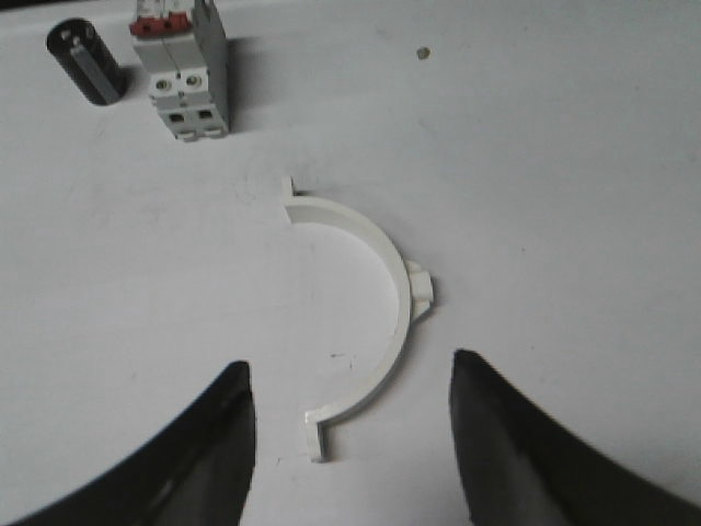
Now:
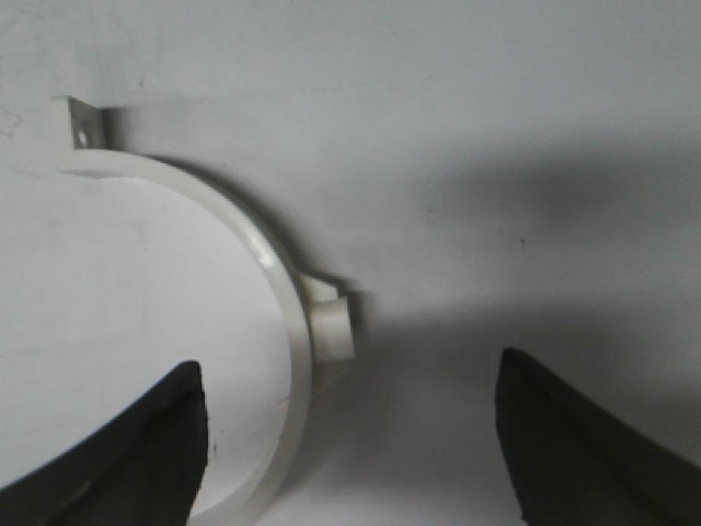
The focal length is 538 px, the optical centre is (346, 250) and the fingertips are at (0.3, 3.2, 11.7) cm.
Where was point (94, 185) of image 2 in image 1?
[290, 227]
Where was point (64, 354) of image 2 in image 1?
[266, 312]
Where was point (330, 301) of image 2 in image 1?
[420, 272]
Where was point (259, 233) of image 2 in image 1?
[384, 235]
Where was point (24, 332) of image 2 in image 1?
[245, 299]
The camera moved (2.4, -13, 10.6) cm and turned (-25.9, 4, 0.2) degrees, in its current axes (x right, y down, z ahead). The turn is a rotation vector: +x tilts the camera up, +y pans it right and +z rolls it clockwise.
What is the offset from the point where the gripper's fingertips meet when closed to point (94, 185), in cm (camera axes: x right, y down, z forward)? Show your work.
Same point in image 1: (290, 227)
Lens distortion: small
Corrected for the turn = (290, 227) rotated by (25.9, -4, -0.2) degrees = (240, -42)
Disparity in y = -42 - 185 = -227 px
Pixels from centre = -42 - 250 = -292 px
Depth = (focal length * move down - pixels from centre * move ahead) / disparity = (538 * (-13) - (-292) * 10.6) / (-227) = (-6994 - (-3095.2)) / (-227) = -3898.8 / (-227) = 17.2 cm
Right of the camera = (x - centre x) * depth / focal length = (94 - 346) * 17.2 / 538 = -8.1 cm
Down from the camera = (y - centre y) * depth / focal length = (185 - 250) * 17.2 / 538 = -2.1 cm
Offset = (right, down, depth) - fingertips = (-8.1, -2.1, 17.2) - (0.3, 3.2, 11.7) = (-8.4, -5.3, 5.5) cm
Between the fingers? no
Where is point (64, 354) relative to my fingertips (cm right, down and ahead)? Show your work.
Same point in image 1: (266, 312)
Lens distortion: small
Corrected for the turn = (266, 312) rotated by (25.9, -4, -0.2) degrees = (221, 61)
Disparity in y = 61 - 354 = -293 px
Pixels from centre = 61 - 250 = -189 px
Depth = (focal length * move down - pixels from centre * move ahead) / disparity = (538 * (-13) - (-189) * 10.6) / (-293) = (-6994 - (-2003.4)) / (-293) = -4990.6 / (-293) = 17.0 cm
Right of the camera = (x - centre x) * depth / focal length = (64 - 346) * 17.0 / 538 = -8.9 cm
Down from the camera = (y - centre y) * depth / focal length = (354 - 250) * 17.0 / 538 = 3.3 cm
Offset = (right, down, depth) - fingertips = (-8.9, 3.3, 17.0) - (0.3, 3.2, 11.7) = (-9.2, 0.1, 5.3) cm
Between the fingers? no
